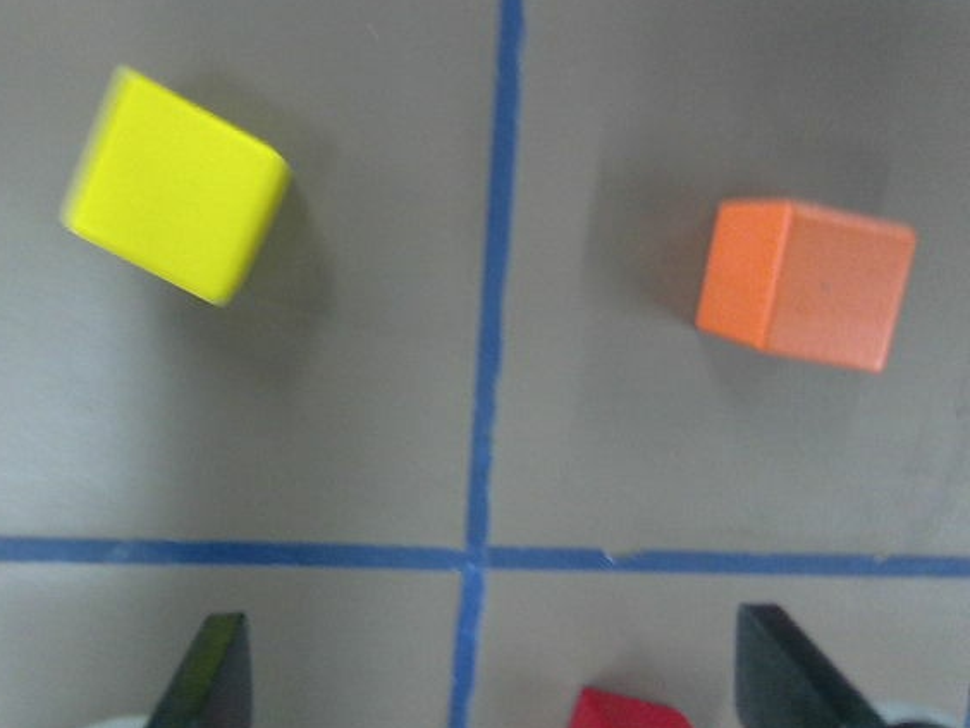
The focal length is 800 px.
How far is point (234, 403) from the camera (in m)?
0.30
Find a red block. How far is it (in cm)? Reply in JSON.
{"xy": [609, 723], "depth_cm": 31.8}
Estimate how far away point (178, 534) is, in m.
0.31
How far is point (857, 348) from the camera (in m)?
0.28
